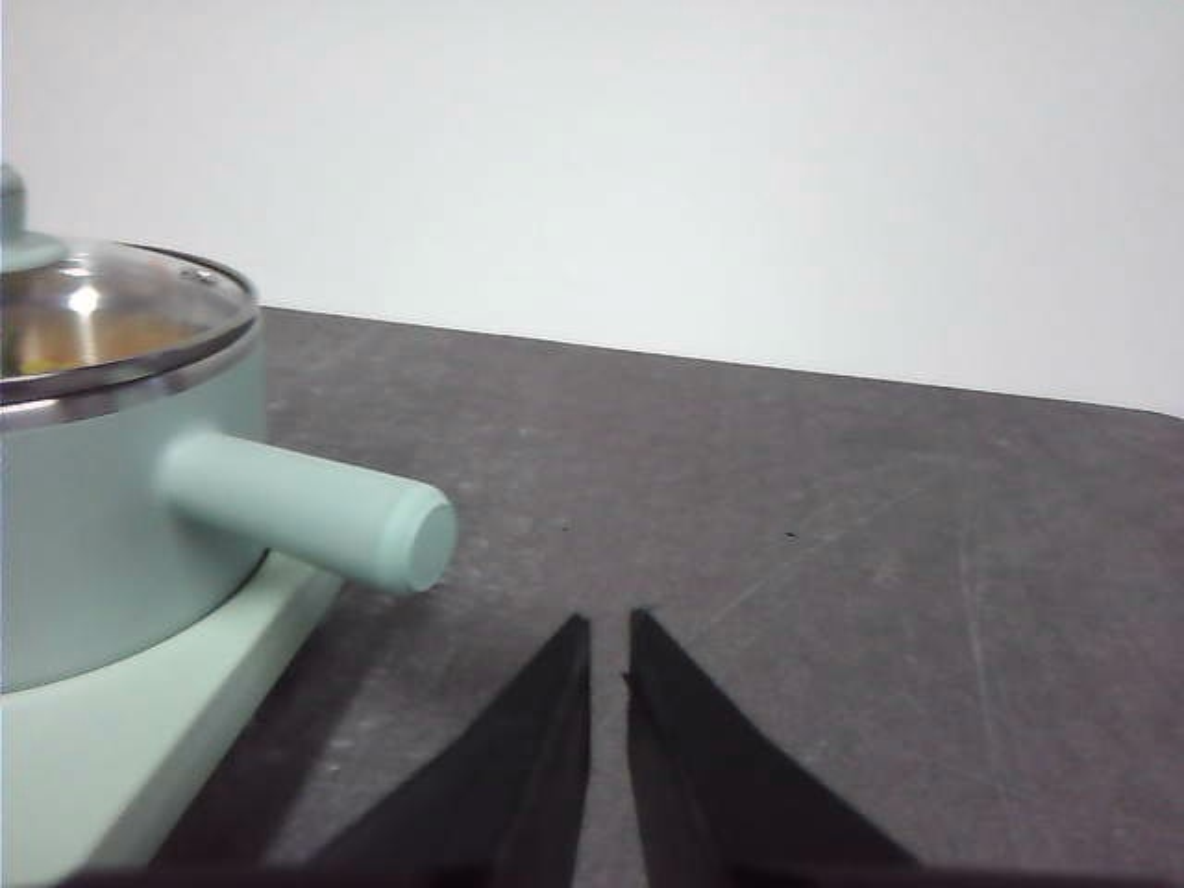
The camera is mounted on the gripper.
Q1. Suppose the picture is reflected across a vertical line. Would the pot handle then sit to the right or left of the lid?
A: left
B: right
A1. A

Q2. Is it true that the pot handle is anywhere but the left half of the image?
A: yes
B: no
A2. B

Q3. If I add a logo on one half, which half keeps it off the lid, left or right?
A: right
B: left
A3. A

